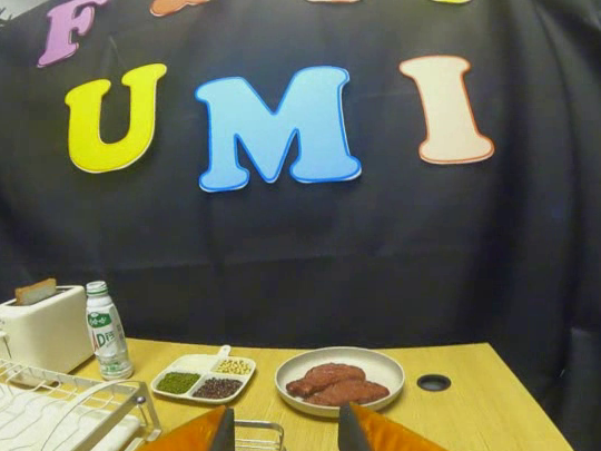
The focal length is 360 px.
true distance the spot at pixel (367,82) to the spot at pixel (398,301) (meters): 0.559
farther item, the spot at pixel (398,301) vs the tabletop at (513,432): spot at pixel (398,301)
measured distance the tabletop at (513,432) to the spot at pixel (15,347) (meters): 0.761
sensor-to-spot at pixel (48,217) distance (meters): 0.824
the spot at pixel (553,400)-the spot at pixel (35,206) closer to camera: spot at pixel (553,400)
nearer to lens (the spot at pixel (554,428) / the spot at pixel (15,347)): spot at pixel (554,428)
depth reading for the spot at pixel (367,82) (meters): 0.761
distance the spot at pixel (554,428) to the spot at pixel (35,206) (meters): 1.246
